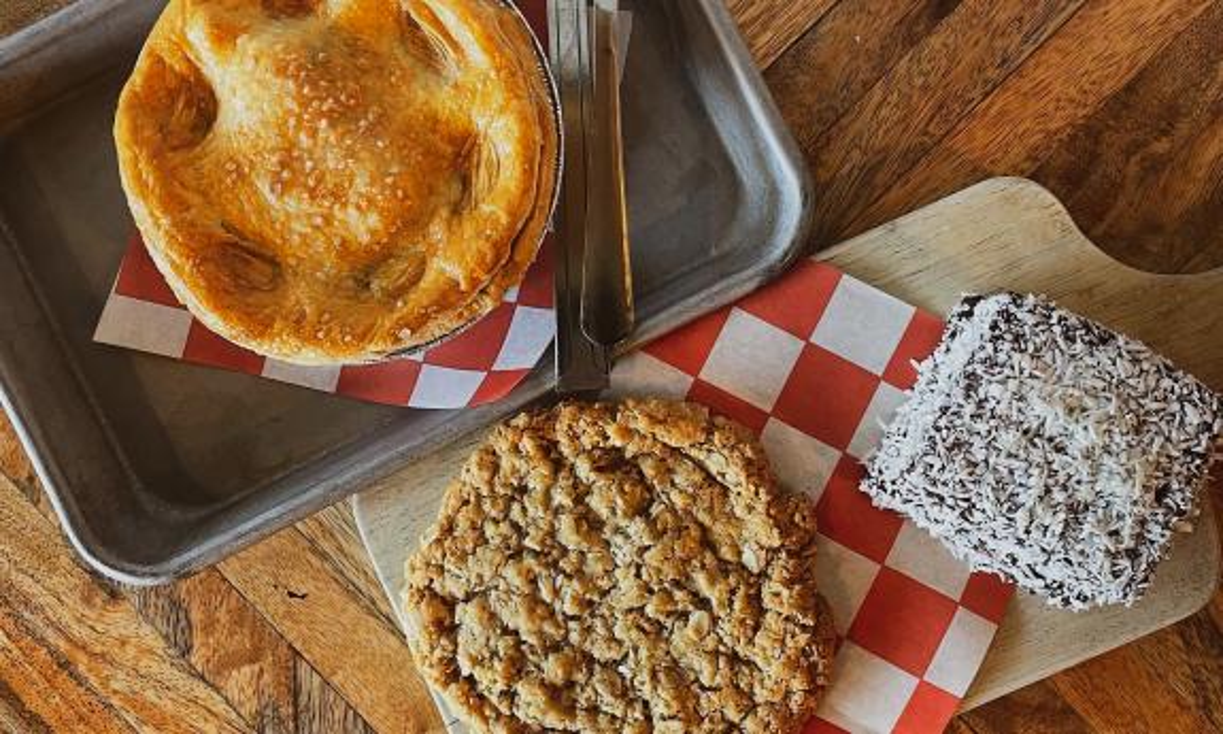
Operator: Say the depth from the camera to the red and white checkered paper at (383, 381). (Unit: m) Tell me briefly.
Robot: It's roughly 0.555 m from the lens.
